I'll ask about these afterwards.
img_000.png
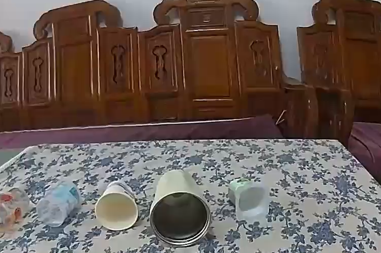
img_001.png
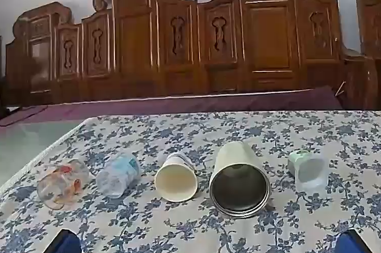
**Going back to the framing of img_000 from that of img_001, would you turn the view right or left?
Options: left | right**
right

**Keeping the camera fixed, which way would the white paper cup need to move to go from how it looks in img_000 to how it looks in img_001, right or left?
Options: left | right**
right

